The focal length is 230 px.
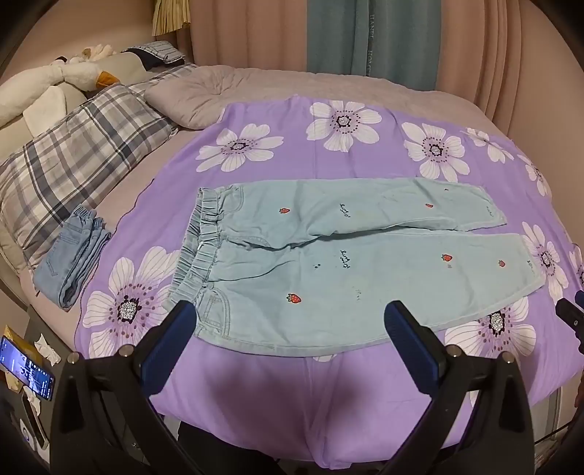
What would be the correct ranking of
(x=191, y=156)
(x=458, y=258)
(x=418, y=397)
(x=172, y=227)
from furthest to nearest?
1. (x=191, y=156)
2. (x=172, y=227)
3. (x=458, y=258)
4. (x=418, y=397)

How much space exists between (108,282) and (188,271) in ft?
0.610

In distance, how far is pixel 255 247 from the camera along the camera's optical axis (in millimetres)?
348

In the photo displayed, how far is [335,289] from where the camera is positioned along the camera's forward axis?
0.961ft

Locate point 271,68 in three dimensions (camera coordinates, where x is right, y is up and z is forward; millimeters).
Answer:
(-142, 1083, 1123)

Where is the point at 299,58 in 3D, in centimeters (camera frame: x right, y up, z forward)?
(3.9, 112.4, 106.1)

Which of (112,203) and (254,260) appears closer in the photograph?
(254,260)

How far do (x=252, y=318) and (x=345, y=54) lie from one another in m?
1.439

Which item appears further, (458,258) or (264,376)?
(458,258)

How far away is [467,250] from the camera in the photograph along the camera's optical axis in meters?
0.325

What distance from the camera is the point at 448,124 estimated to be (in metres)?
0.571

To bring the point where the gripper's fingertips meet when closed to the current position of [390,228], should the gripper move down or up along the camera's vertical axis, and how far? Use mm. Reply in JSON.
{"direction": "up", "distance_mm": 52}

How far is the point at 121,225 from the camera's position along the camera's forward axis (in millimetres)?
389

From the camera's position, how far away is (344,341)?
0.803 feet

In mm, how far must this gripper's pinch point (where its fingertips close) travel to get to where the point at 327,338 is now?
151

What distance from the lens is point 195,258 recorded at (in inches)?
12.54

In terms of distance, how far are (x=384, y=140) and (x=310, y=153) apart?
217 millimetres

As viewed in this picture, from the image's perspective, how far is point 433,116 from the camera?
0.683m

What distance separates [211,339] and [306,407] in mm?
141

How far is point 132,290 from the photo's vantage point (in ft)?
0.948

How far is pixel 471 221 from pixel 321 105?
546 mm

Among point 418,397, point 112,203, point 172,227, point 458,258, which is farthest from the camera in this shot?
point 112,203

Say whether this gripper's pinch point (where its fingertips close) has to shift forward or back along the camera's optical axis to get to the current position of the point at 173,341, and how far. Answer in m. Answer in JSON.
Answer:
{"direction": "back", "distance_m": 0.052}

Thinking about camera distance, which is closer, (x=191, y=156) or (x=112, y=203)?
(x=112, y=203)

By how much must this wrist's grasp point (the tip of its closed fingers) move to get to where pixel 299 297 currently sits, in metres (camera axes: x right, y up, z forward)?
(0.008, -0.043, 0.159)

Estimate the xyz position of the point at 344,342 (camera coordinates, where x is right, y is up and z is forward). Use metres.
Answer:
(0.062, -0.125, 0.244)

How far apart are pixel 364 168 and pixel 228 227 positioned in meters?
0.340
